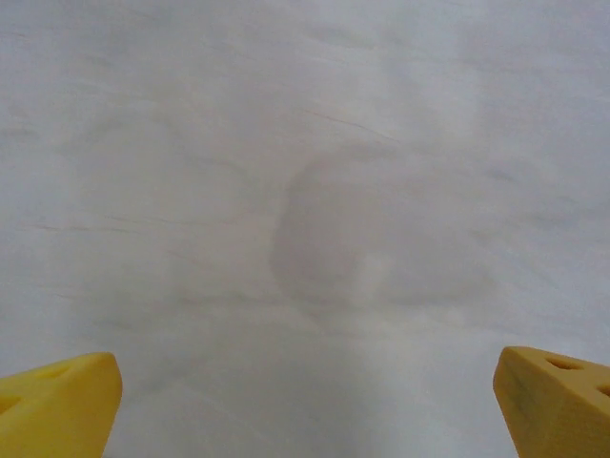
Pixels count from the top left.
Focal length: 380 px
Operator: distance from camera to the spot at pixel (x=15, y=270) (m)?
Robot: 0.199
Operator: distance from camera to the spot at pixel (x=435, y=360) (m)?
Robot: 0.169
Operator: distance from camera to the spot at pixel (x=133, y=428) (m)?
Robot: 0.176
